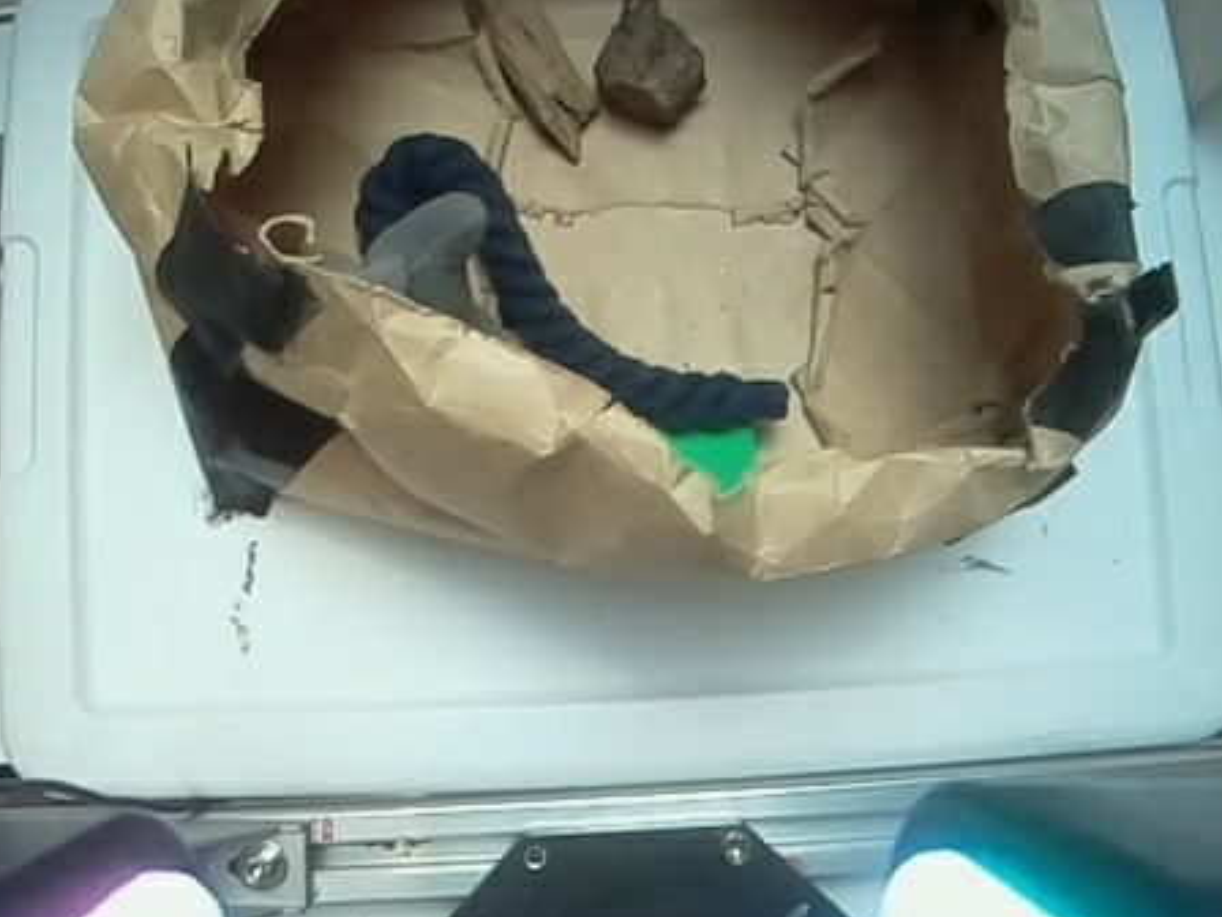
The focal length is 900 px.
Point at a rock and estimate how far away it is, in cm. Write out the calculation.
Position in the image: (650, 64)
Opposite edges: (605, 39), (705, 84)
Apparent size = sqrt((705 - 605)**2 + (84 - 39)**2) = 110 px
Real size ~ 3.5 cm
Depth = focal length * real size / apparent size = 900 * 3.5 / 110 = 28.6 cm
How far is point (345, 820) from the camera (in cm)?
28.8
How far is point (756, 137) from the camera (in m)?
0.302
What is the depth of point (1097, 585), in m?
0.287
